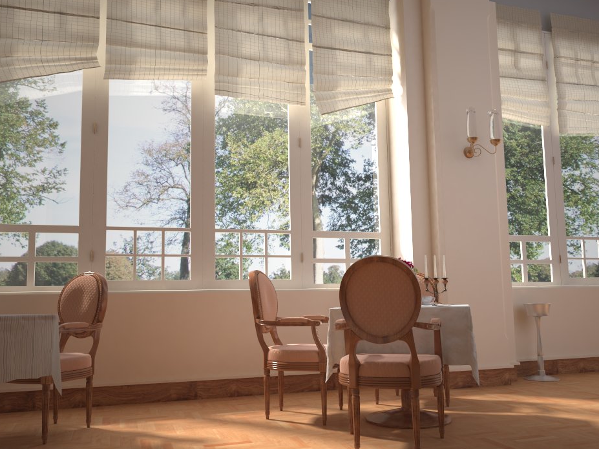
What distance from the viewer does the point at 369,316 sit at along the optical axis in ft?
8.83

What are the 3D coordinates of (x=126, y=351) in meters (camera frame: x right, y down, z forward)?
(-1.26, 0.93, 4.16)

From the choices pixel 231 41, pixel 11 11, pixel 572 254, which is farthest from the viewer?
pixel 572 254

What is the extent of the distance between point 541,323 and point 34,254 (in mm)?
4399

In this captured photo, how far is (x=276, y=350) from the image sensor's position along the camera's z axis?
3470 millimetres

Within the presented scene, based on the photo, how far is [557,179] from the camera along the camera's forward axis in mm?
5773

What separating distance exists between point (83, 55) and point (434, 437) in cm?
359

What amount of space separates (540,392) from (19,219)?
4095mm

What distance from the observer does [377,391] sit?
394cm

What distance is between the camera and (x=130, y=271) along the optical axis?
173 inches

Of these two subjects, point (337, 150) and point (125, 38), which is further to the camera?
point (337, 150)

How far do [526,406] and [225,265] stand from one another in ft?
8.00

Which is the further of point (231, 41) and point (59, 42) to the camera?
point (231, 41)

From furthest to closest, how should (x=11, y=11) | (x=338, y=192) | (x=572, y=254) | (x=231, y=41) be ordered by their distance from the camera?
1. (x=572, y=254)
2. (x=338, y=192)
3. (x=231, y=41)
4. (x=11, y=11)

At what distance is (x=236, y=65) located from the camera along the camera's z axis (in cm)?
466

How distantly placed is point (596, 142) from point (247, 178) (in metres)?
3.76

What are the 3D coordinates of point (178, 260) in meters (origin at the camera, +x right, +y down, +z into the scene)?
(-0.95, 0.28, 4.52)

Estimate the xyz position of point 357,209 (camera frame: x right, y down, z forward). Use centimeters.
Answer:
(51, -13, 505)

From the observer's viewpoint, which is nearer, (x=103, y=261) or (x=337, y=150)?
(x=103, y=261)

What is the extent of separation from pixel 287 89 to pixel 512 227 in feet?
8.39

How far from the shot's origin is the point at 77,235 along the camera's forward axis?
14.2ft

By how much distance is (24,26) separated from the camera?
4.19 metres

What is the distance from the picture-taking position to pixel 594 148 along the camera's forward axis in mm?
5982
